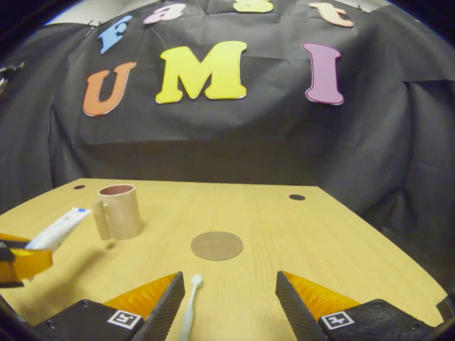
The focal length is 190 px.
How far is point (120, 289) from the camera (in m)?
0.195
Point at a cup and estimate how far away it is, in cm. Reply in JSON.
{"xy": [118, 211], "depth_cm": 29.6}
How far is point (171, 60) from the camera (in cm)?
56.0
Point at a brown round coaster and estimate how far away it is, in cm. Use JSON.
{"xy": [216, 245], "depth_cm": 33.5}
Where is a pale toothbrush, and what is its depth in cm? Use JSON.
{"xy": [184, 326], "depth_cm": 15.0}
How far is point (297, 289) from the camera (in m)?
0.110
